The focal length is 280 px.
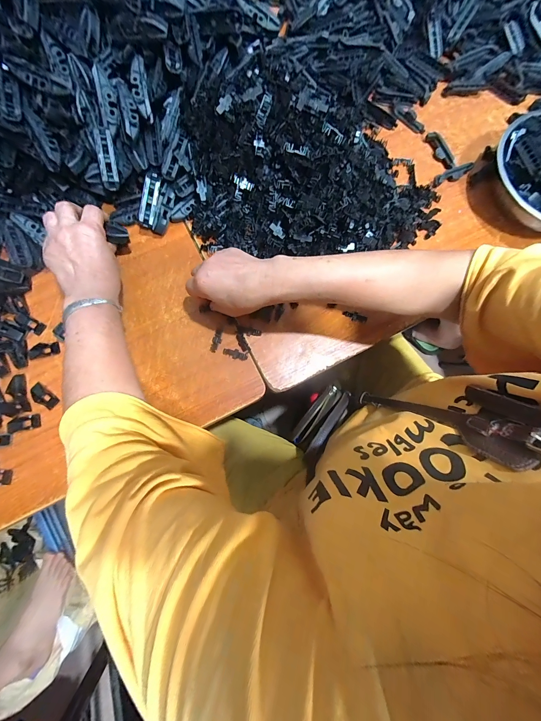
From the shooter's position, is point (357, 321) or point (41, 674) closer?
point (357, 321)

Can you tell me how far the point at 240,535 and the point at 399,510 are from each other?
12.8 centimetres

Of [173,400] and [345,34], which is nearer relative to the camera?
[173,400]

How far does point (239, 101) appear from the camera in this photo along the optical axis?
34.1 cm

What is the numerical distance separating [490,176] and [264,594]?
0.65m

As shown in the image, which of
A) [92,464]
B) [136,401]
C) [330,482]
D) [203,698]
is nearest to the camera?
[203,698]

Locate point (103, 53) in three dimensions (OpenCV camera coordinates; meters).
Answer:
(-0.220, -0.403, 0.358)

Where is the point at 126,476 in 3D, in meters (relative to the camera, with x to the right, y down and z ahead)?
(-0.110, 0.089, 0.210)

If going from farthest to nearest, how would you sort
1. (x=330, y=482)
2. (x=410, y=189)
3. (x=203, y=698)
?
(x=410, y=189) → (x=330, y=482) → (x=203, y=698)

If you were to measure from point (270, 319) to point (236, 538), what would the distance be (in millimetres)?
304

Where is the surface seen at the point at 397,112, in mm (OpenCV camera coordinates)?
(225, -441, 489)

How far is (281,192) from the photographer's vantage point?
1.260 ft

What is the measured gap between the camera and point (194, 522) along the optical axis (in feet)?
0.57

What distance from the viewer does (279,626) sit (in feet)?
0.40

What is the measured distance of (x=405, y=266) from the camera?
0.29 meters

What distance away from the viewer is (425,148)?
1.581 feet

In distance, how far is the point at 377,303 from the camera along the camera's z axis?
31.4cm

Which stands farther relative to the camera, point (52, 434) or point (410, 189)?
point (410, 189)

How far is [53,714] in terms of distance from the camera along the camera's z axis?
60.3 cm

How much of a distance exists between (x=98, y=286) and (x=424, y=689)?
40.8 centimetres

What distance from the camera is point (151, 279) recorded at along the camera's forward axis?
16.47 inches

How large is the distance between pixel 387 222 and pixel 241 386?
1.090ft

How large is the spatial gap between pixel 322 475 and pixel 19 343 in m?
0.46
